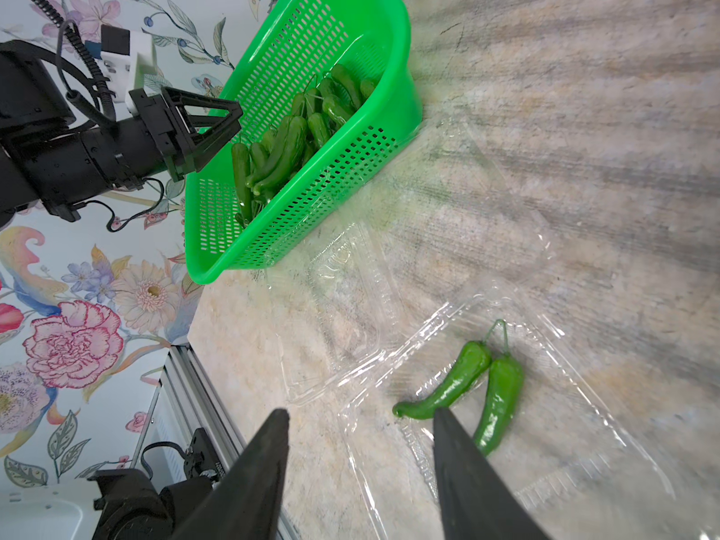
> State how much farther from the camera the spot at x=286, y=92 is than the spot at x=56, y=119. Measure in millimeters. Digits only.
180
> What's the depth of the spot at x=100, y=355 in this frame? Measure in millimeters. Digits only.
562
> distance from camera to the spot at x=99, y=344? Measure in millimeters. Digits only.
554
